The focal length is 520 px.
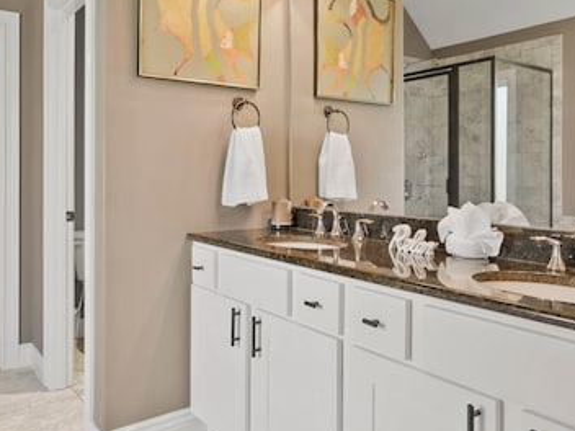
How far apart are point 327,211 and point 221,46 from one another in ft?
2.81

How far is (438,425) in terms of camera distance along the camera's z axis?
4.23 feet

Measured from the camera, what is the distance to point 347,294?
149 centimetres

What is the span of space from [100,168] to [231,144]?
22.1 inches

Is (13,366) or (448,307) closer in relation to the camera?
(448,307)

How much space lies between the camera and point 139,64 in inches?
76.1

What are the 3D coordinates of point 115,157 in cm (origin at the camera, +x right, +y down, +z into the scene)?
(-67, -22, 192)

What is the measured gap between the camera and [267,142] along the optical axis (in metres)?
2.40

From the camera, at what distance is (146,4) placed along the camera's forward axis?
6.35ft

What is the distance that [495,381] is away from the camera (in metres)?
1.17

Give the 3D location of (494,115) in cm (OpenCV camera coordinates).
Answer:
(66, -33, 178)

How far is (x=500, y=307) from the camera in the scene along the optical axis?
1.14 metres

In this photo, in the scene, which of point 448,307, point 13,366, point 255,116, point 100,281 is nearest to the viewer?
point 448,307

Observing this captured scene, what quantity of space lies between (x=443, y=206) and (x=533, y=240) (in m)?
0.35

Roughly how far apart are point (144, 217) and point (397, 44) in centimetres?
121

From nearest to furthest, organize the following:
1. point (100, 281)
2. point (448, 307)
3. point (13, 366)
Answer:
point (448, 307) < point (100, 281) < point (13, 366)

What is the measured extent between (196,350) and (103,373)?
0.38 metres

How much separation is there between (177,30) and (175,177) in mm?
600

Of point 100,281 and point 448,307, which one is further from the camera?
point 100,281

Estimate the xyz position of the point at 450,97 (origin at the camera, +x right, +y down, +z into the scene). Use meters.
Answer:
(0.57, -0.42, 1.90)

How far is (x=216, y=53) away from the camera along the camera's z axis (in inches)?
84.3

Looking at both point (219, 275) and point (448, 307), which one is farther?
point (219, 275)

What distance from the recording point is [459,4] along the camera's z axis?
6.13 feet
